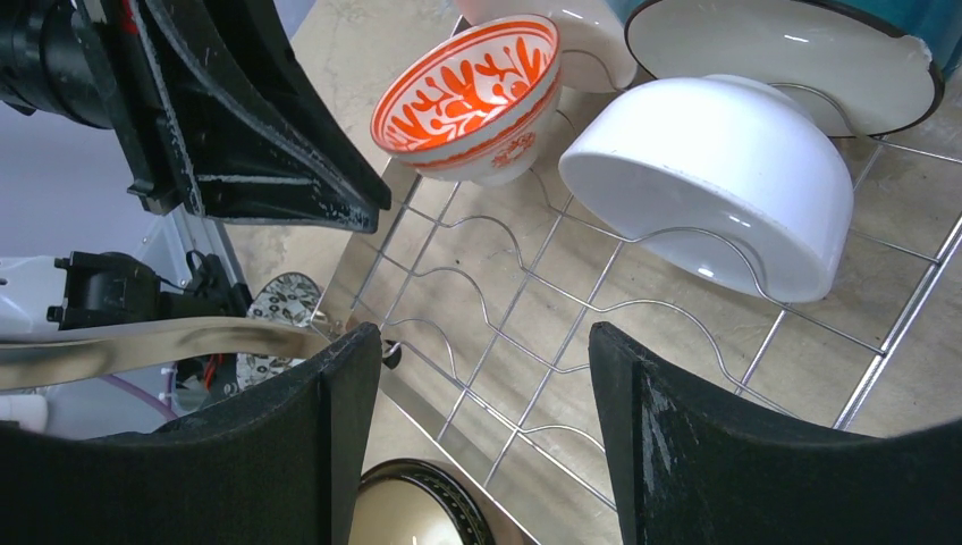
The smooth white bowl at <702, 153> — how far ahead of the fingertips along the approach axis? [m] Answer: 0.061 m.
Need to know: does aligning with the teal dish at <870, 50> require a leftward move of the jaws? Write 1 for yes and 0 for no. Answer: 0
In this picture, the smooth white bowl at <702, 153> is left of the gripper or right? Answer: Right.
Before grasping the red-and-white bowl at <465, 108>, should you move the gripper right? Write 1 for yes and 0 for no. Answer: 0
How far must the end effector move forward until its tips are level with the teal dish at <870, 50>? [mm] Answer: 91 mm.
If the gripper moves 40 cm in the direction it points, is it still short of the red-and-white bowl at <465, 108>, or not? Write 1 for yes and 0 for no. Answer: 0
